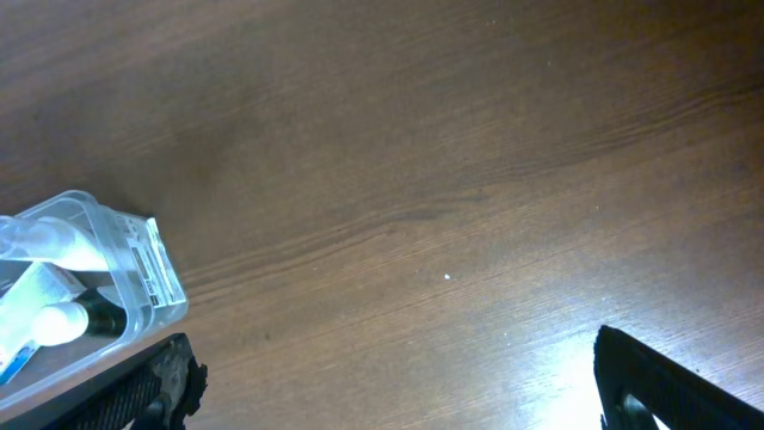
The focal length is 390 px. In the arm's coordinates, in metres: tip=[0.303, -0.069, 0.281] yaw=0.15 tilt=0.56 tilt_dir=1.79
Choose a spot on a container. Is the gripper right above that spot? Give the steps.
Container: at (141, 275)
Where the gripper would land: (393, 286)
Error right in the picture ≈ -0.218 m
Error up in the picture ≈ 0.011 m
Picture right, in the arm's axes = (cos(yaw), sin(yaw)) = (cos(0.15), sin(0.15)) = (0.989, 0.149)
Picture up, in the arm's axes = (-sin(yaw), cos(yaw)) = (-0.149, 0.989)
Move = error right × picture right + error up × picture up = -0.218 × (0.989, 0.149) + 0.011 × (-0.149, 0.989) = (-0.217, -0.022) m
Goal = tip + move = (0.303, -0.069) + (-0.217, -0.022) = (0.086, -0.091) m
Length of the move = √((-0.217)² + (-0.022)²) = 0.218 m
Lined up (within 0.02 m)? 0.218 ≥ 0.02, so no
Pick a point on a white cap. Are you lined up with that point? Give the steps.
White cap: at (60, 324)
Where the gripper would land: (393, 286)
Error right in the picture ≈ -0.244 m
Error up in the picture ≈ -0.024 m
Picture right, in the arm's axes = (cos(yaw), sin(yaw)) = (cos(0.15), sin(0.15)) = (0.989, 0.149)
Picture up, in the arm's axes = (-sin(yaw), cos(yaw)) = (-0.149, 0.989)
Move = error right × picture right + error up × picture up = -0.244 × (0.989, 0.149) + (-0.024) × (-0.149, 0.989) = (-0.238, -0.060) m
Goal = tip + move = (0.303, -0.069) + (-0.238, -0.060) = (0.065, -0.129) m
Length of the move = √((-0.238)² + (-0.060)²) = 0.245 m
Lined up (within 0.02 m)? 0.245 ≥ 0.02, so no
